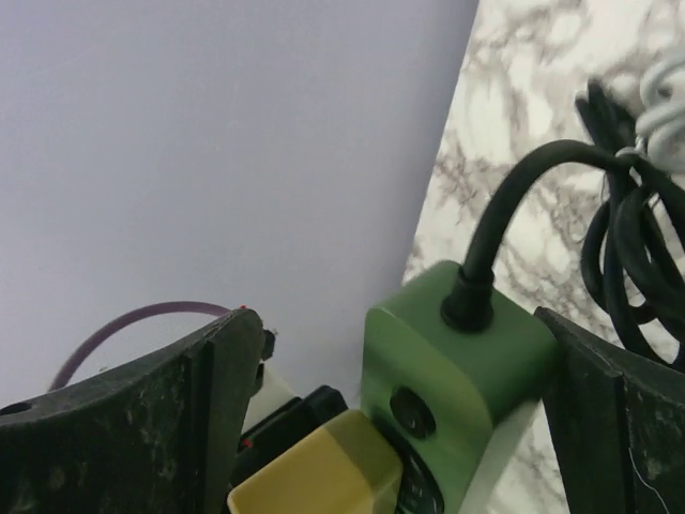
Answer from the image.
Input: To push the green socket strip closer to the yellow plug, which way in the camera image should the gripper shove it, right or left?
Output: left
Input: If the gripper drifted off the yellow plug and ended up over the green socket strip, which way did it drift, right or left?
Output: right
Input: If the image is covered over from the top downward, is the green socket strip hidden before the yellow plug?
Output: yes
Input: If each object's y is its pixel distance from the top edge of the image, which is farther from zero, the green socket strip or the yellow plug?
Output: the yellow plug
